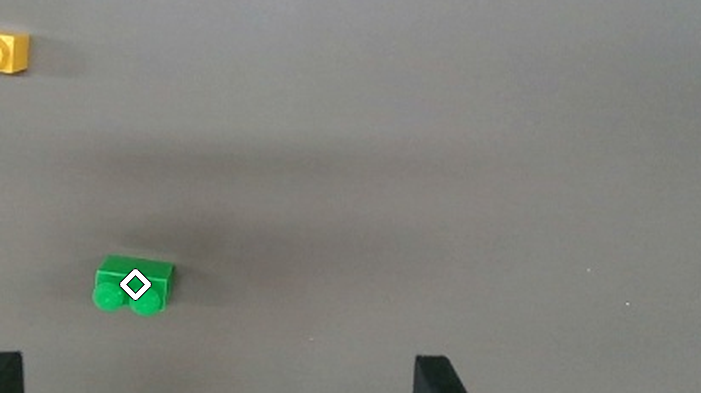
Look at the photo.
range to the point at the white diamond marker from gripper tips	43.6 centimeters
